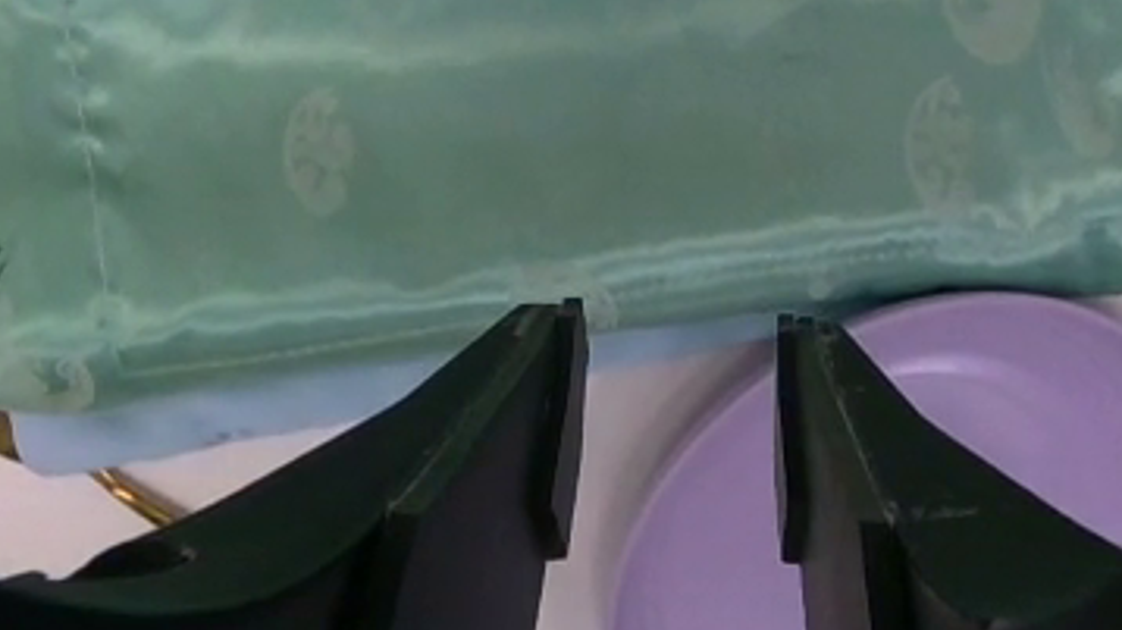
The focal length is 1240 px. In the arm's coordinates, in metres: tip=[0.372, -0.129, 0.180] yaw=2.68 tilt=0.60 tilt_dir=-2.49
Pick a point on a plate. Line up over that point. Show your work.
Plate: pixel (1038, 380)
Going straight down, the gripper lands at: (505, 48)
Offset right in the image ≈ 0.154 m
Offset up in the image ≈ -0.111 m
Image right, in the arm's axes = (cos(yaw), sin(yaw)) = (cos(2.68), sin(2.68)) = (-0.895, 0.445)
Image up, in the arm's axes = (-sin(yaw), cos(yaw)) = (-0.445, -0.895)
Move = offset right · image right + offset up · image up = 0.154 · (-0.895, 0.445) + (-0.111) · (-0.445, -0.895) = (-0.088, 0.168) m
Target = tip + move = (0.372, -0.129) + (-0.088, 0.168) = (0.284, 0.039) m
Length of the move = √((-0.088)² + 0.168²) = 0.190 m
Lined up before the move (within 0.02 m)? 0.190 ≥ 0.02, so no
